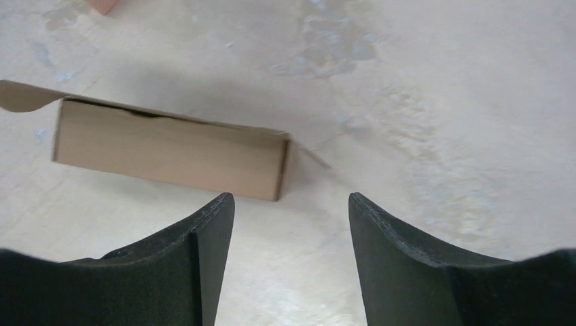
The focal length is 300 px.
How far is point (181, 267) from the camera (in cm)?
8.0
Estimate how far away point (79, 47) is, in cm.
33.0
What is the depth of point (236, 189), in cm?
21.8
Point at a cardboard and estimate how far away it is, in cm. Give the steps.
Location: (119, 138)
Edge pixels: (136, 177), (149, 109)
Size in the image = sqrt((149 - 136)^2 + (177 - 109)^2) = 69 px
Physical size: about 5.2 cm
Depth = focal length * physical size / size in the image = 300 * 5.2 / 69 = 22.6 cm
